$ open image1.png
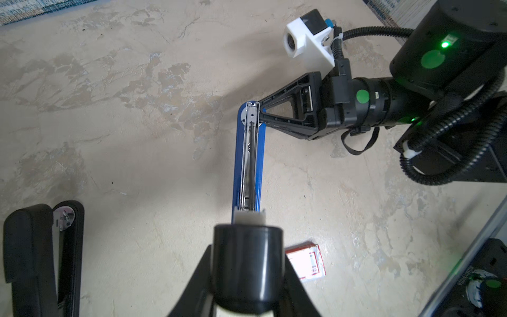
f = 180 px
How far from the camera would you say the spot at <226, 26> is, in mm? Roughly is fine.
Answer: 360 mm
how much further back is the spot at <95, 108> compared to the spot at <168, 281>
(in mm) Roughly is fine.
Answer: 46 mm
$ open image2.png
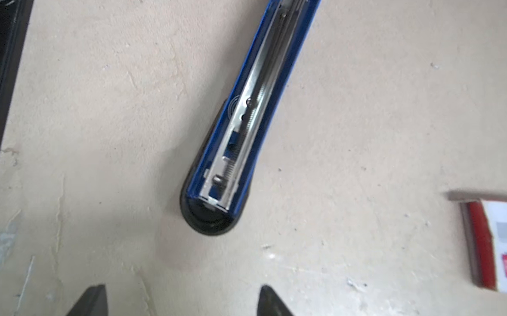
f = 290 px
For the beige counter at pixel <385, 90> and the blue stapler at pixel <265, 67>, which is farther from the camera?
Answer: the beige counter
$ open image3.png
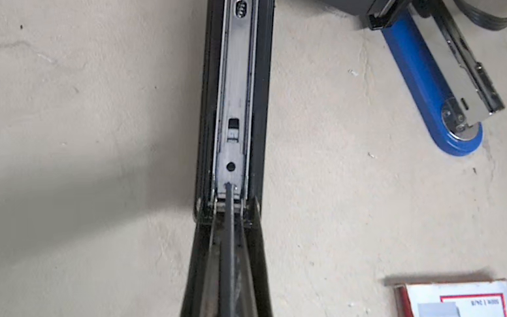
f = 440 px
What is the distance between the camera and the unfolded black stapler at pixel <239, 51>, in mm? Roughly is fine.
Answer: 181 mm
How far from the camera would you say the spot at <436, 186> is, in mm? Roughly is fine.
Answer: 290 mm
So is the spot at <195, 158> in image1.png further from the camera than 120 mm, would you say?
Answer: yes
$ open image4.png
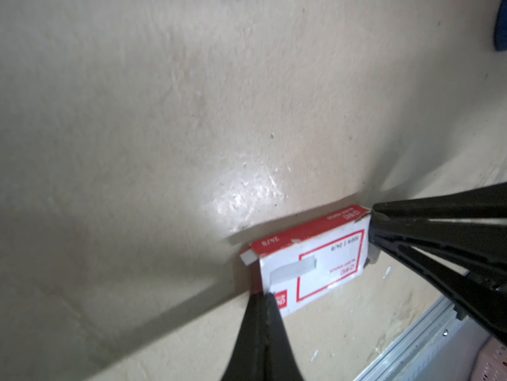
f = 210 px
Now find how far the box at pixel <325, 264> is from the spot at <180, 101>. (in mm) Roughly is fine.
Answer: 91 mm
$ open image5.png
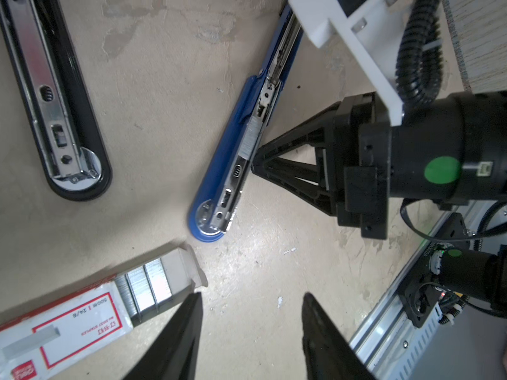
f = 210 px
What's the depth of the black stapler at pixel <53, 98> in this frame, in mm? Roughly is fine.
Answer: 121 mm
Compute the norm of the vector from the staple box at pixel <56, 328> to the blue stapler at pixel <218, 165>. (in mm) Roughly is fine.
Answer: 151 mm
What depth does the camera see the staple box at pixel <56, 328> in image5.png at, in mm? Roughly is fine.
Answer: 137 mm
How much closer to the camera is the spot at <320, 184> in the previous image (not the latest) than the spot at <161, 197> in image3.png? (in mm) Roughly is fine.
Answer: 124 mm
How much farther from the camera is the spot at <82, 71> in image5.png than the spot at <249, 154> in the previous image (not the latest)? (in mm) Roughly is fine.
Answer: 67 mm
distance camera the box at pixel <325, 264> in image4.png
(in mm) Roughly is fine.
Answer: 103 mm
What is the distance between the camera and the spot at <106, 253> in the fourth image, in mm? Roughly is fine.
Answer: 72 mm
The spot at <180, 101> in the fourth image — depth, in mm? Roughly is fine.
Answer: 68 mm
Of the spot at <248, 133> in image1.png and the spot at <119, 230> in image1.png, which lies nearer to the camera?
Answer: the spot at <248, 133> in image1.png
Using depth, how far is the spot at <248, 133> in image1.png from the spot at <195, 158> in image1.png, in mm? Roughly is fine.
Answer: 116 mm
